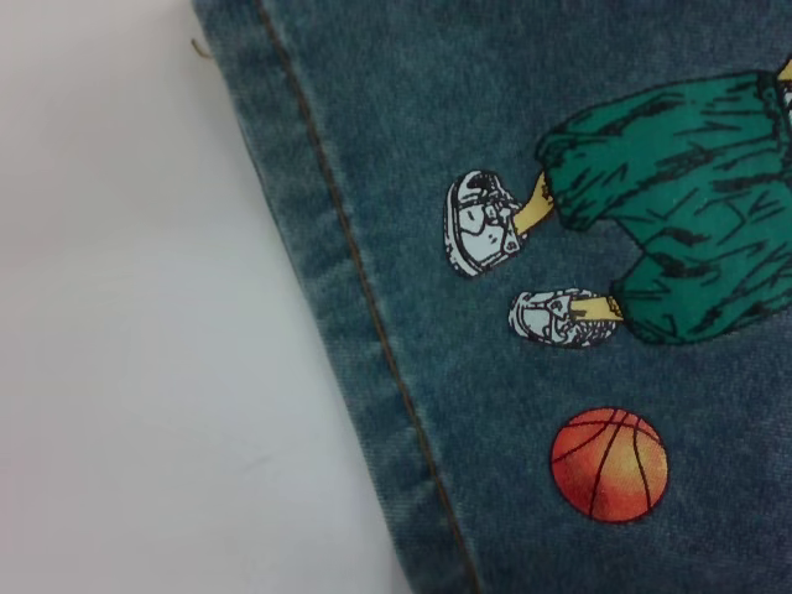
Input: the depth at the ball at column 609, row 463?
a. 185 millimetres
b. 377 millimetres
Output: a. 185 millimetres
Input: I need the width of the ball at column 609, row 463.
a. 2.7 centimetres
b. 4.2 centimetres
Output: a. 2.7 centimetres
